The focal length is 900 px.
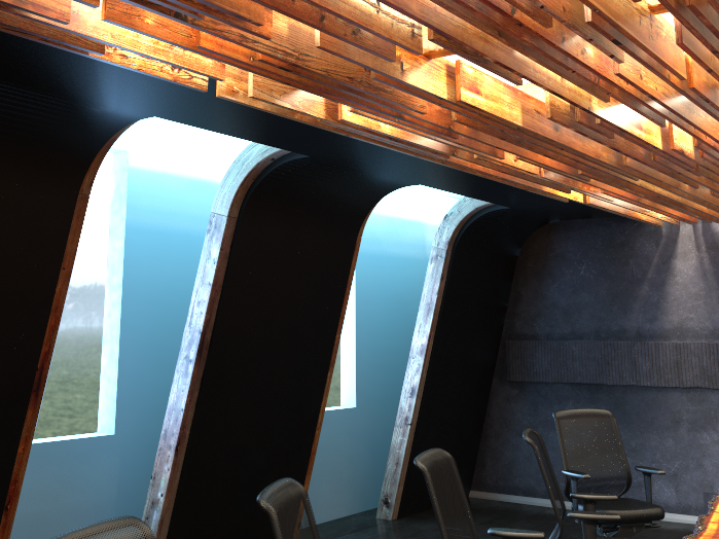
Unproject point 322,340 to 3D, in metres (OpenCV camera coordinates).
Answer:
(-0.32, 0.59, 7.84)

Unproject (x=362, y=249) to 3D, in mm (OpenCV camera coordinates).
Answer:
(33, -228, 10161)

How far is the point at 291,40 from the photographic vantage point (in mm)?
3634

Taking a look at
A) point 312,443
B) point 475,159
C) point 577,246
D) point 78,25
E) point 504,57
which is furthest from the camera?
point 577,246

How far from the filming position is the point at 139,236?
7418 mm

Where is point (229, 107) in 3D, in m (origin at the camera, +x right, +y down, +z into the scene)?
(-0.71, -0.88, 4.88)

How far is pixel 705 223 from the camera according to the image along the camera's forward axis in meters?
9.51

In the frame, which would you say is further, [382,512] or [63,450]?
[382,512]

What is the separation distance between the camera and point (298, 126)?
5350mm

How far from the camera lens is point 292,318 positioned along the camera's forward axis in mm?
7431

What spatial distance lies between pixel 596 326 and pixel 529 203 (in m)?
2.09

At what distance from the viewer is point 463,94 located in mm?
4296

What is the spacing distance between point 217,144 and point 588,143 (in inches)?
148

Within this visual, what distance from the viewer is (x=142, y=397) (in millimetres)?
7426

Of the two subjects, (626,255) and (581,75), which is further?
(626,255)

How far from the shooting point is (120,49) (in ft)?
12.0

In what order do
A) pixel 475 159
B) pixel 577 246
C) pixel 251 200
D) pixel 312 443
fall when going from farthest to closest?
pixel 577 246 > pixel 312 443 > pixel 251 200 > pixel 475 159

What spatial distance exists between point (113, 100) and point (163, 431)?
2925 millimetres

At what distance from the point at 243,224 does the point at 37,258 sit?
175cm

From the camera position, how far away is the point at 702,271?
9.52 metres

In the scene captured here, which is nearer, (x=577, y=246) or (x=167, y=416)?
(x=167, y=416)

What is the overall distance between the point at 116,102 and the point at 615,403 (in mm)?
6956

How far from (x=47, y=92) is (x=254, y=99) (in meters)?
1.11
